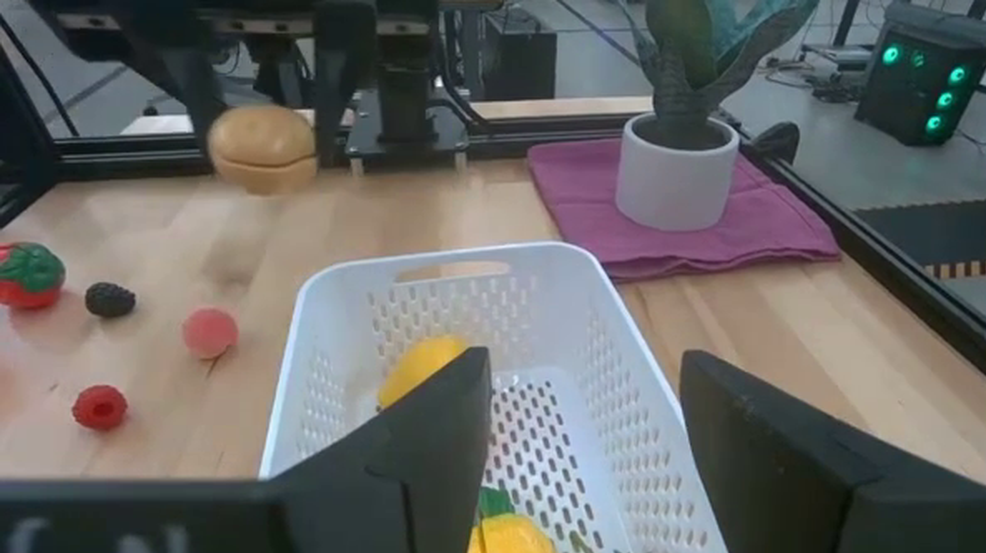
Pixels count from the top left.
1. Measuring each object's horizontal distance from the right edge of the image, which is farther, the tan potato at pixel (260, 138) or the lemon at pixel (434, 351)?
the tan potato
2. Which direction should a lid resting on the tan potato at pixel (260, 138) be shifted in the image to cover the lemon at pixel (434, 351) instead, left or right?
right
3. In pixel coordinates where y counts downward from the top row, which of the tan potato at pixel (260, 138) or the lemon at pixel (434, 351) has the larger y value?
the lemon
